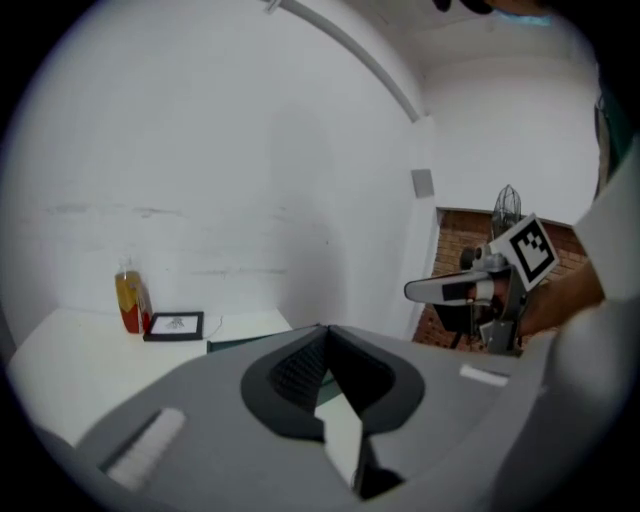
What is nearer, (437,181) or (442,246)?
(437,181)

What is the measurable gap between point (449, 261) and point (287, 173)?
1291 millimetres

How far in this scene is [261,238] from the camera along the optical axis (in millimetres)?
434

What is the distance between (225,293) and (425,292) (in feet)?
1.565

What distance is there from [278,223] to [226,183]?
0.621 feet

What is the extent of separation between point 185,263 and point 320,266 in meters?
0.448

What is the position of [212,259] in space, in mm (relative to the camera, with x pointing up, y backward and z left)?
(-12, -360, 297)

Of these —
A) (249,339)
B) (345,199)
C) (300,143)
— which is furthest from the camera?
(345,199)

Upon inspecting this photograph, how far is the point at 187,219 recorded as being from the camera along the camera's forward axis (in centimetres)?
30.2

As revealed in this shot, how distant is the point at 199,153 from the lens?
0.279m

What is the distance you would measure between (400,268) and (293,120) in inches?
42.67

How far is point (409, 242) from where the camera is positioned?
41.50 inches

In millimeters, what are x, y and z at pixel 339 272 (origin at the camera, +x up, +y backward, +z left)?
(-77, -663, -80)

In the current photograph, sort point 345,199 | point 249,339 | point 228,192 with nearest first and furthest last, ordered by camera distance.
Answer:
point 249,339
point 228,192
point 345,199

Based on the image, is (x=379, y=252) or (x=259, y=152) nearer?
(x=259, y=152)

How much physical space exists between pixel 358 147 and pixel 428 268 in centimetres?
102.6

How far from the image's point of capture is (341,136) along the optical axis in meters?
0.526

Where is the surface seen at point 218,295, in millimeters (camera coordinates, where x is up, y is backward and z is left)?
(-118, -383, 300)

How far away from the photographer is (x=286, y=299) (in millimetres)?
526

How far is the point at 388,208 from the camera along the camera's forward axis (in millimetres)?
805

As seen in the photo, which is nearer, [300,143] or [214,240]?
[214,240]

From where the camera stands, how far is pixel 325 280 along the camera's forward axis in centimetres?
62.2

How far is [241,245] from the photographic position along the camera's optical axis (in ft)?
1.319
